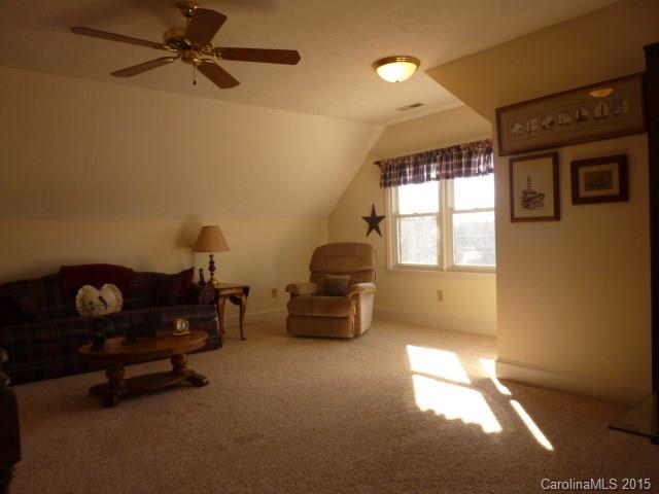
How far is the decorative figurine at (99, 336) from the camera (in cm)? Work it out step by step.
Endpoints: (97, 317), (100, 350)
Real size ≈ 23.5 cm
Size in pixels = sqrt((100 - 97)^2 + (350 - 317)^2) = 33 px
Focal length ≈ 480 px
Distance from the camera = focal length * real size / size in pixels = 480 * 23.5 / 33 = 341.8 cm
